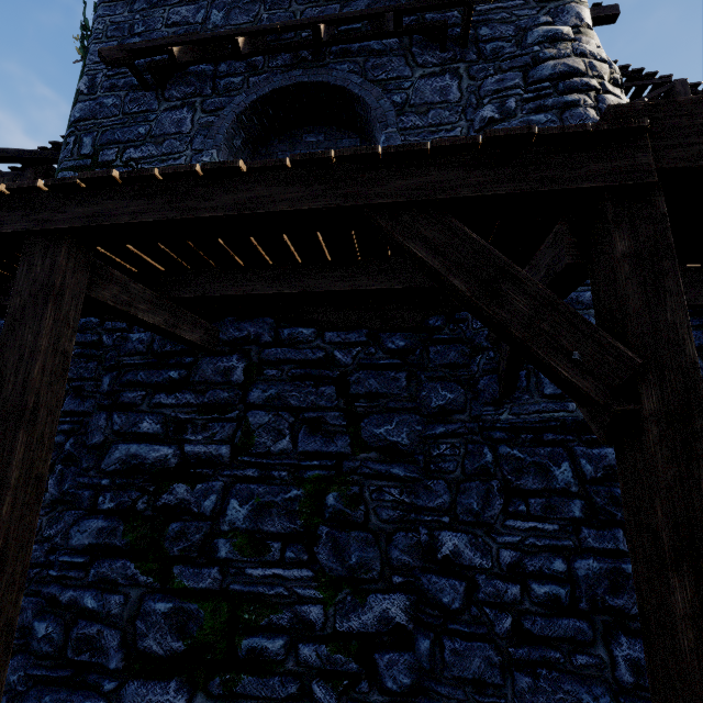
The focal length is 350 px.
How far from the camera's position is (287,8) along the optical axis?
266 inches

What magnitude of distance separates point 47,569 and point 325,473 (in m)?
3.42

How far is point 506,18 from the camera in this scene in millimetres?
5938

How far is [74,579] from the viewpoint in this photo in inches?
157

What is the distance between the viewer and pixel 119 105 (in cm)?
681

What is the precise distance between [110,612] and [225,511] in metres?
1.49

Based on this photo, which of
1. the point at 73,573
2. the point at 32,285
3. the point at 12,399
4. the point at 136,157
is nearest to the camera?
the point at 12,399

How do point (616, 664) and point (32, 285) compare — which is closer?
point (32, 285)

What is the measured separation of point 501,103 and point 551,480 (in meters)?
5.43

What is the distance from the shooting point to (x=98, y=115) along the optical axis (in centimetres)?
683

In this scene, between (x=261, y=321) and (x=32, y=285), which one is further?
(x=261, y=321)

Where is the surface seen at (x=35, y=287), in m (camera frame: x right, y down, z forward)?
(-2.26, -0.46, 2.51)

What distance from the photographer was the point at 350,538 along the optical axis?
382cm

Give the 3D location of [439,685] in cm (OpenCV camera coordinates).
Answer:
(81, 306, 322)

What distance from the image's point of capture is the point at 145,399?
187 inches

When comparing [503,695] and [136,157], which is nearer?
[503,695]

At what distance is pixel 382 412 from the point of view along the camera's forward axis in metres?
4.37

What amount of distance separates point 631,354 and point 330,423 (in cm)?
318

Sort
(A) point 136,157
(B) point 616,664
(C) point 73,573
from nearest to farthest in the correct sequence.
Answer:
(B) point 616,664, (C) point 73,573, (A) point 136,157

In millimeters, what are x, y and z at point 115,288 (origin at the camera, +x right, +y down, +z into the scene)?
(-2127, -570, 3174)

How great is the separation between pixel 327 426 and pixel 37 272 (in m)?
3.06

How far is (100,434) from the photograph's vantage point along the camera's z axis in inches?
183

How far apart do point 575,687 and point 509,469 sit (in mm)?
1788
